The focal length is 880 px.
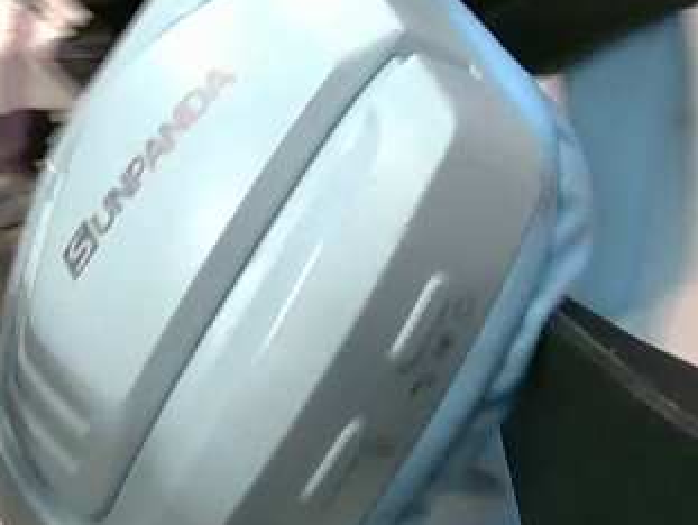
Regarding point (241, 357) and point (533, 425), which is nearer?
point (241, 357)

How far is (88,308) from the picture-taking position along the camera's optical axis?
11.4 cm

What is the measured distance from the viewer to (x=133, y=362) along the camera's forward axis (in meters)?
0.11

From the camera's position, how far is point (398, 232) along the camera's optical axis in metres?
0.10

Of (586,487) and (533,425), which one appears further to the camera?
(533,425)

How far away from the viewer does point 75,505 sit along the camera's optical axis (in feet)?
0.39

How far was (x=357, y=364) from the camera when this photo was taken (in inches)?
4.10

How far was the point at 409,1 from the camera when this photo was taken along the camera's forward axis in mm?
114

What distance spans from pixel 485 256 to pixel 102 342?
0.05m

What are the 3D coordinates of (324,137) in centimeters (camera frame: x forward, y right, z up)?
(10.7, -0.3, 1.5)

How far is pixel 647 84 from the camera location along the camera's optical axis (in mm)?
241

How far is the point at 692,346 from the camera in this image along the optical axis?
55.5 cm

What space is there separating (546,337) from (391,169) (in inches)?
1.40

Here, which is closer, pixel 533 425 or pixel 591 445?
pixel 591 445

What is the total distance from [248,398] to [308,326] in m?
0.01

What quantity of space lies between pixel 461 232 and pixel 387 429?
26mm

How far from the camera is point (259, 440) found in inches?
4.14

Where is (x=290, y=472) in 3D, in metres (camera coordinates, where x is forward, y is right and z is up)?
(0.108, -0.007, -0.025)

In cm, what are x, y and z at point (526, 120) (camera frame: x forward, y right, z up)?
(11.5, 2.3, 1.9)

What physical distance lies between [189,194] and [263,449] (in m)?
0.03
